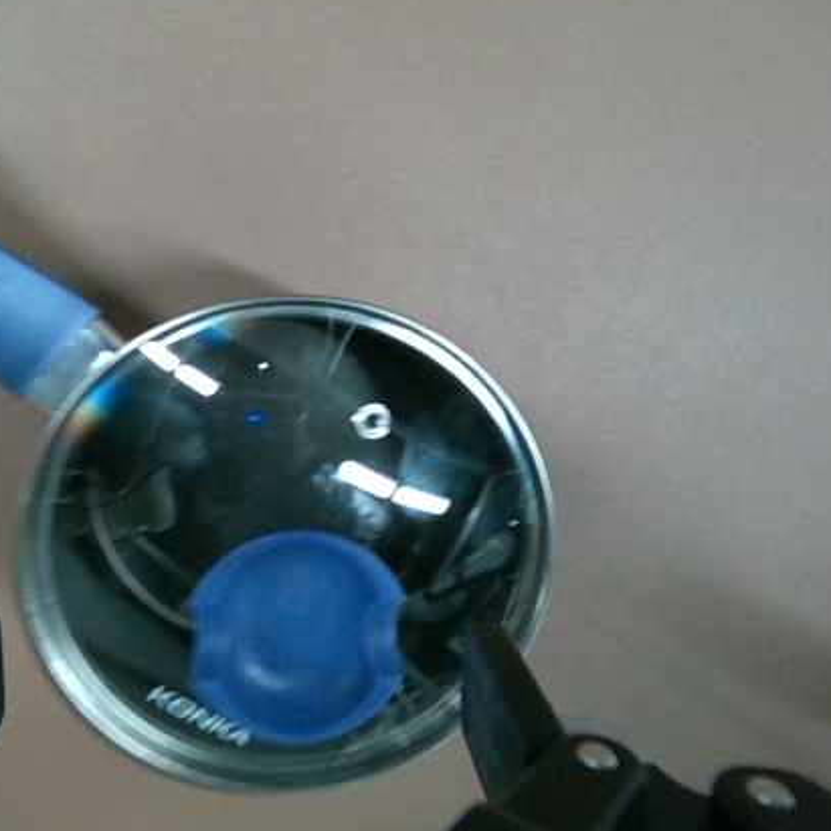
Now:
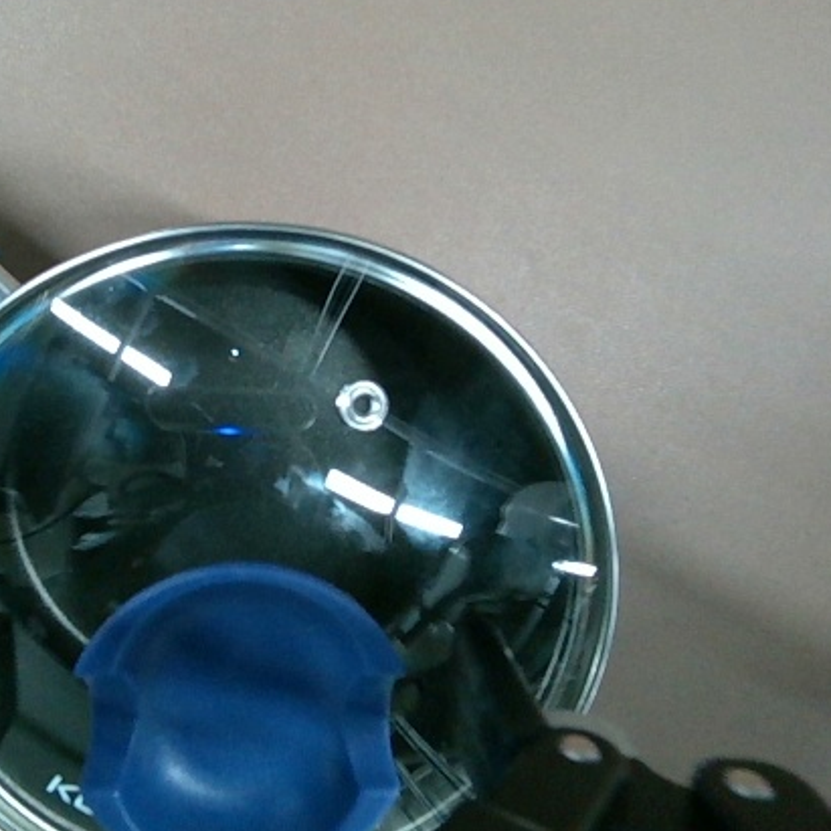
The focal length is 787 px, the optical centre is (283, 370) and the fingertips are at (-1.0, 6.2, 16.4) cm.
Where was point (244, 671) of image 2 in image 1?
[297, 602]
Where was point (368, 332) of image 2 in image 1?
[377, 363]
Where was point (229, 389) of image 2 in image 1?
[279, 411]
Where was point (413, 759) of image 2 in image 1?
[410, 683]
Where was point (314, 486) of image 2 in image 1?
[339, 477]
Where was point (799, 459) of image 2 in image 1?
[713, 445]
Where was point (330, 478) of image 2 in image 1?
[350, 470]
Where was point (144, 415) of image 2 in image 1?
[220, 430]
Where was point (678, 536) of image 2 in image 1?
[615, 508]
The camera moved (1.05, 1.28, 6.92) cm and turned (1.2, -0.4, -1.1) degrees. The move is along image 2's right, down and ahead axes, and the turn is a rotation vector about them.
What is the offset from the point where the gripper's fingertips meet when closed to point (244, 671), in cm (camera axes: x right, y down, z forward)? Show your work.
In image 1: (297, 602)
Lens distortion: small
Without the rotation = (297, 602) rotated by (-1.2, 0.4, 1.1) degrees = (298, 620)
Shift in x = 298 - 244 = 54 px
Pixels from centre = 298 - 283 = 15 px
Depth = (focal length * move right - pixels from centre * move ahead) / shift = (787 * 1.05 - 15 * 6.92) / 54 = (826.35 - 103.8) / 54 = 722.55 / 54 = 13.4 cm
Right of the camera = (x - centre x) * depth / focal length = (244 - 283) * 13.4 / 787 = -0.7 cm
Down from the camera = (y - centre y) * depth / focal length = (671 - 370) * 13.4 / 787 = 5.1 cm
From the fingertips = (right, down, depth) - fingertips = (-0.7, 5.1, 13.4) - (-1.0, 6.2, 16.4) = (0.3, -1.1, -3.0) cm
Between the fingers? maybe
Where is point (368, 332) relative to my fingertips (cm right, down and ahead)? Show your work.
In image 1: (377, 363)
Lens distortion: small
Without the rotation = (377, 363) rotated by (-1.2, 0.4, 1.1) degrees = (383, 381)
Shift in y = 381 - 332 = 49 px
Pixels from centre = 381 - 370 = 11 px
Depth = (focal length * move down - pixels from centre * move ahead) / shift = (787 * 1.28 - 11 * 6.92) / 49 = (1007.36 - 76.12) / 49 = 931.24 / 49 = 19.0 cm
Right of the camera = (x - centre x) * depth / focal length = (368 - 283) * 19.0 / 787 = 2.1 cm
Down from the camera = (y - centre y) * depth / focal length = (332 - 370) * 19.0 / 787 = -0.9 cm
From the fingertips = (right, down, depth) - fingertips = (2.1, -0.9, 19.0) - (-1.0, 6.2, 16.4) = (3.1, -7.1, 2.6) cm
Between the fingers? no
